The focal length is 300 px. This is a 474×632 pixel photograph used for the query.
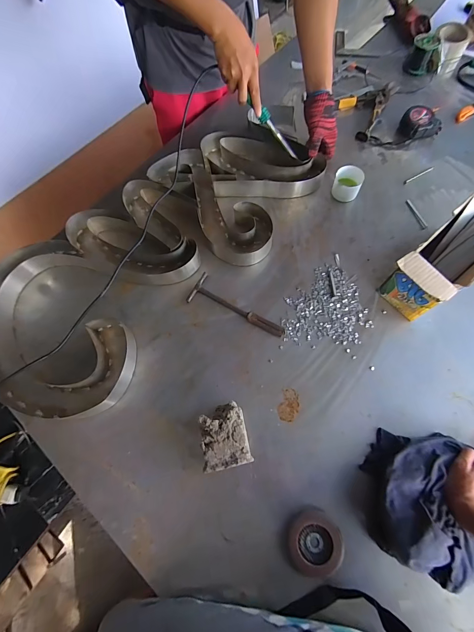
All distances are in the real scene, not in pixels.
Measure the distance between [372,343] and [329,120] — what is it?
541mm

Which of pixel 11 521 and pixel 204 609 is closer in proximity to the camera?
pixel 204 609

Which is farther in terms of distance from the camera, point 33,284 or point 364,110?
point 364,110

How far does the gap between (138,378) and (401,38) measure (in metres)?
1.365

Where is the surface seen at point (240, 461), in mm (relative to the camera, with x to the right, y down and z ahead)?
(6, 243, 505)

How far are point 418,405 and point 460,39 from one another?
1103mm

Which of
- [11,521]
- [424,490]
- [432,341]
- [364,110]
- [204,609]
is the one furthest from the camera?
[364,110]

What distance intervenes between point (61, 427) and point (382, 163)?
990 mm

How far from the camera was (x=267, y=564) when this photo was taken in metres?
0.506

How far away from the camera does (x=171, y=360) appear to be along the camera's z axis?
63.7cm

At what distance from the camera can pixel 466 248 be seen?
0.609 m

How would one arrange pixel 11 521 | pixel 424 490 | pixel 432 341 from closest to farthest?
pixel 424 490, pixel 432 341, pixel 11 521

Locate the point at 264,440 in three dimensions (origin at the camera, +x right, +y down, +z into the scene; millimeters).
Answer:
(51, 235, 571)

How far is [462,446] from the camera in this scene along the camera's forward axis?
0.523 meters

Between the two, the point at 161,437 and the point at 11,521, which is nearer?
the point at 161,437

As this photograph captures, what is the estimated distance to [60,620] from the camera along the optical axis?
112.0 cm

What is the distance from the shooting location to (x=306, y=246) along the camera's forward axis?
72.2 centimetres

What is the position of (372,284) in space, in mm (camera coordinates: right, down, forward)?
(302, -70, 674)

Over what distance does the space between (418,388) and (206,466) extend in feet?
1.423

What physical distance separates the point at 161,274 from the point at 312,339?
0.376 metres

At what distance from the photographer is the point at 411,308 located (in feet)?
2.006

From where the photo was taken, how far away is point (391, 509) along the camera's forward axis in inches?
18.97

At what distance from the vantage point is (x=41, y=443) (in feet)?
1.933
